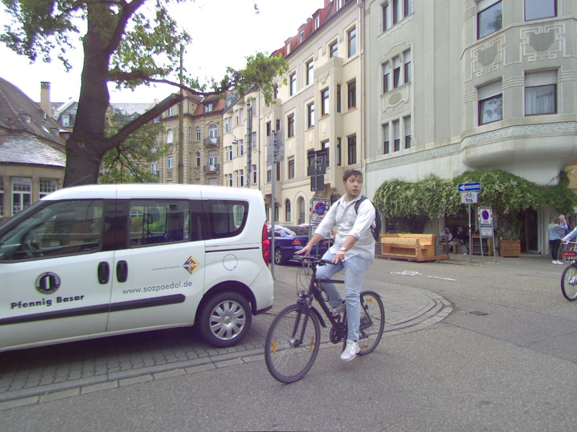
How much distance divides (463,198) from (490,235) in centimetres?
283

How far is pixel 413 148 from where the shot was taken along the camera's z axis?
1966 centimetres

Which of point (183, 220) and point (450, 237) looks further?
point (450, 237)

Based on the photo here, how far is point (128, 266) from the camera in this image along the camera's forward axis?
11.6 ft

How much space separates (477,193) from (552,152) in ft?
9.99

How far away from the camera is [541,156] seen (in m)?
14.7

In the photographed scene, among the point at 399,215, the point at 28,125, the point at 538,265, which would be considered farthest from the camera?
the point at 28,125

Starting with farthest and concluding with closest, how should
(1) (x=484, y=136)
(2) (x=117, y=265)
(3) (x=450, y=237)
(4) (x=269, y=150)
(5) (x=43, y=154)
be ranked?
(5) (x=43, y=154)
(3) (x=450, y=237)
(1) (x=484, y=136)
(4) (x=269, y=150)
(2) (x=117, y=265)

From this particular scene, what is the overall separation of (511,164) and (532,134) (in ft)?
4.31

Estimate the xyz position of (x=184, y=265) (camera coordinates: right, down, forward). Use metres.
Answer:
(-1.13, 0.52, 3.81)

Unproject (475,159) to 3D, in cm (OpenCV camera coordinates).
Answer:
(824, -240, 1606)

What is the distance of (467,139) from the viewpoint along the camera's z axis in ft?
53.1

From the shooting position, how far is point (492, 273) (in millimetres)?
10202

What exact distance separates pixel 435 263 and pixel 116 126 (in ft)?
38.0

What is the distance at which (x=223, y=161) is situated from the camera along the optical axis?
45.7 meters

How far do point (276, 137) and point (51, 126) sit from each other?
122 feet

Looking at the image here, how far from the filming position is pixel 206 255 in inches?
155

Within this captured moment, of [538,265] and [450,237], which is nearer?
[538,265]

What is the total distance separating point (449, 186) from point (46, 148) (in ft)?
85.3

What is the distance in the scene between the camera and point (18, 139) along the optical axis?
80.1ft

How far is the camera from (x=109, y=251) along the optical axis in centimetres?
348

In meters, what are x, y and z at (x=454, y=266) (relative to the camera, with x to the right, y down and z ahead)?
(5.44, 1.61, 11.88)

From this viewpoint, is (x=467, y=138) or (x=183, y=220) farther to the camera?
(x=467, y=138)
